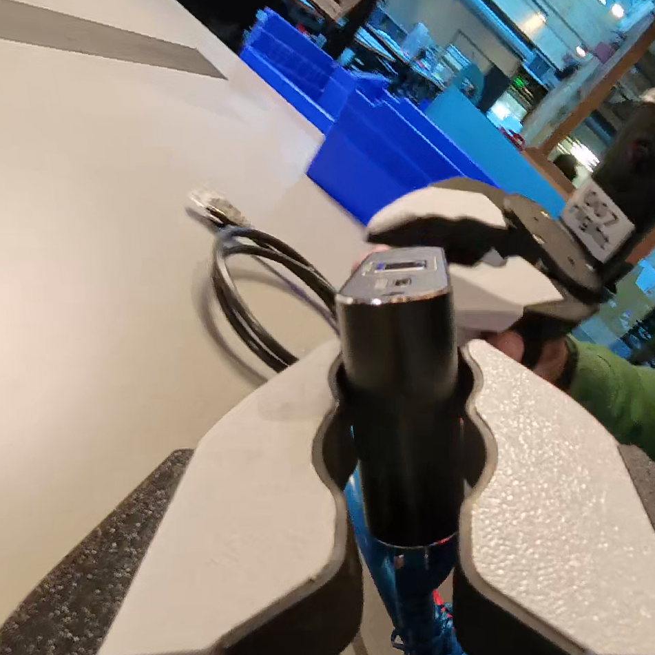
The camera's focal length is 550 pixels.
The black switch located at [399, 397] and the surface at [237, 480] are 33 mm apart.
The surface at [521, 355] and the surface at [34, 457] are 198 mm apart.
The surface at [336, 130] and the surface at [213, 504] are 514 mm apart.
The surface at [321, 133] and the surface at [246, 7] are 1777 mm apart.
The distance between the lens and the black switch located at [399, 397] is 102 mm.
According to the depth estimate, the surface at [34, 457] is 179 mm from the camera.
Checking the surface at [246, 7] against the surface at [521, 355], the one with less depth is the surface at [521, 355].
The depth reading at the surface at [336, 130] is 553 mm.
